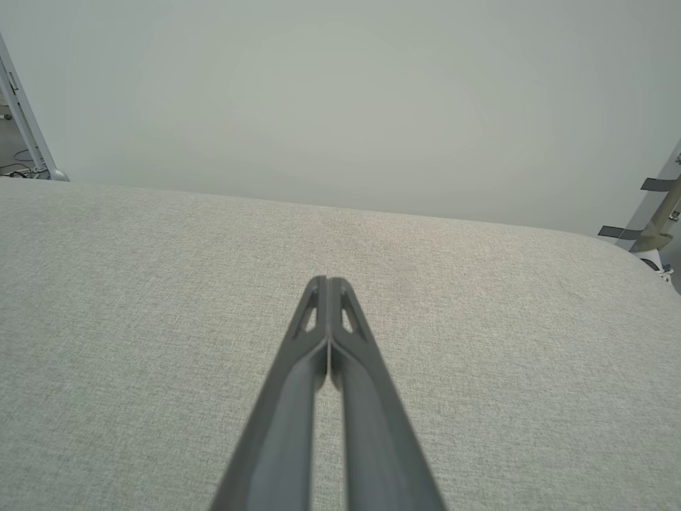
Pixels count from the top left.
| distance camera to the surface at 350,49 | 514 mm |
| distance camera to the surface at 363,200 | 664 mm |
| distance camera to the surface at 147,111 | 628 mm |
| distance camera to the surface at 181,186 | 717 mm |
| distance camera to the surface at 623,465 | 221 mm |
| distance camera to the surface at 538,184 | 591 mm |
